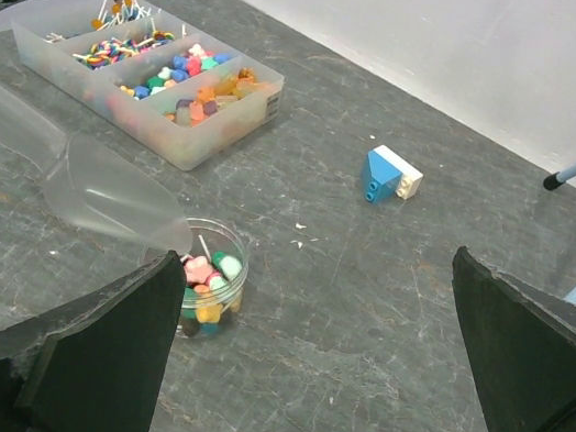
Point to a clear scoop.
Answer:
(89, 190)

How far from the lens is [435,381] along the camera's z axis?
15.49 inches

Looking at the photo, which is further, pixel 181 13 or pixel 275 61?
pixel 181 13

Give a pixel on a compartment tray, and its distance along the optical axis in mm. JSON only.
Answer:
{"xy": [232, 124], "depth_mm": 544}

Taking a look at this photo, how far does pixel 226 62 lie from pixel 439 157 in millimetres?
301

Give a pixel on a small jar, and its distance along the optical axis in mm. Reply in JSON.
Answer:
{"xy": [242, 273], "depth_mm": 376}

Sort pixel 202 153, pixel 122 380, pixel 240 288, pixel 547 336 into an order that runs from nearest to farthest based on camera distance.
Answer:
pixel 547 336 < pixel 122 380 < pixel 240 288 < pixel 202 153

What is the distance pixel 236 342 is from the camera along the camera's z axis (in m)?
0.393

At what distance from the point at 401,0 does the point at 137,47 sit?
387mm

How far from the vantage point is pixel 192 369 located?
372 mm

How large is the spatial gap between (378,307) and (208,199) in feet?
0.672

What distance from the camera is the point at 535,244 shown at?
0.533 m

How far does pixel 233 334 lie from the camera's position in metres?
0.397

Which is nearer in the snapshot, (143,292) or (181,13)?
(143,292)

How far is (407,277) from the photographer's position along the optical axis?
18.41 inches

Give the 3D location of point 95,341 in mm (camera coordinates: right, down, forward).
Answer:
(-37, 24, 95)

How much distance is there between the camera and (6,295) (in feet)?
1.285

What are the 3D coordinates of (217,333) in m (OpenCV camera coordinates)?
(-0.057, 0.096, 0.395)

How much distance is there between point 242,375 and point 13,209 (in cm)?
26.4

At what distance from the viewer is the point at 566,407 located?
0.255 ft
